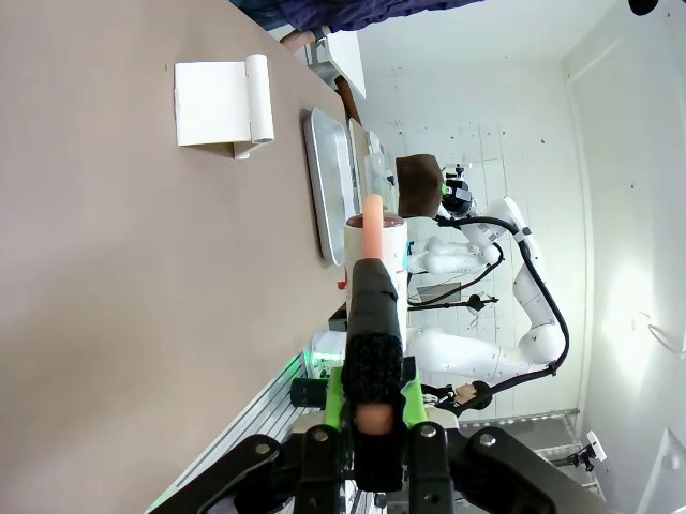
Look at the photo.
the brown cloth near 420,177 estimated length - 0.155 m
